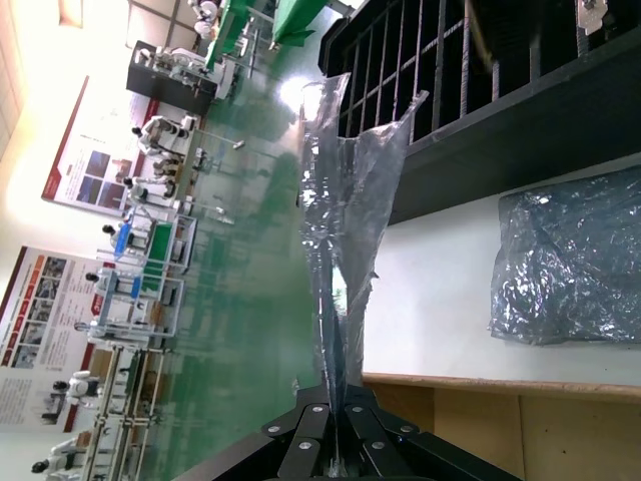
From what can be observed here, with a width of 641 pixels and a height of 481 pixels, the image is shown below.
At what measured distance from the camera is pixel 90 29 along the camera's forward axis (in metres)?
6.683

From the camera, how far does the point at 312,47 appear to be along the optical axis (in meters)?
3.740

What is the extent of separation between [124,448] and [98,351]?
1.402 m

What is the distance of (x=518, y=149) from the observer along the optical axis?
386 mm

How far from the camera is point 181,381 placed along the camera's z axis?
16.922 feet

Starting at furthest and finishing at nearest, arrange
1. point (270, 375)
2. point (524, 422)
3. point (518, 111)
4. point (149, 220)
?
point (149, 220), point (270, 375), point (524, 422), point (518, 111)

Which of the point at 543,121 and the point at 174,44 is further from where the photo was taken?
the point at 174,44

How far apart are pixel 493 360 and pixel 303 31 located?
1.749 metres

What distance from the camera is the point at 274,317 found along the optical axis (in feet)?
10.022

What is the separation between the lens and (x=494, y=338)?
445mm

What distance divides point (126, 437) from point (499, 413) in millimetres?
6220

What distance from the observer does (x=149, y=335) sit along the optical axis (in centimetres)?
592.1

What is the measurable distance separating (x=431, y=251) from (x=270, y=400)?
253.1 centimetres

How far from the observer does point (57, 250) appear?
244.24 inches

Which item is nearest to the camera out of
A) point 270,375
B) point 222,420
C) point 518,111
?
point 518,111

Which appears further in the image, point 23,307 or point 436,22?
point 23,307

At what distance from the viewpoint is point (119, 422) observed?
535.1 cm

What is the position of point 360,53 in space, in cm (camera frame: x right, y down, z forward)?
(6.9, -30.1, 63.7)

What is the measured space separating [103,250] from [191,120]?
10.725 ft

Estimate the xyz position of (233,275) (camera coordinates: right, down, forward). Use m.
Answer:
(-0.908, 0.394, 4.254)

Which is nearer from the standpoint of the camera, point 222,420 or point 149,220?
point 222,420

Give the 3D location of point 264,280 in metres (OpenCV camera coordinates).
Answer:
(-0.462, 0.362, 3.442)

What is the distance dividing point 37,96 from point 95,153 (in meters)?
1.268
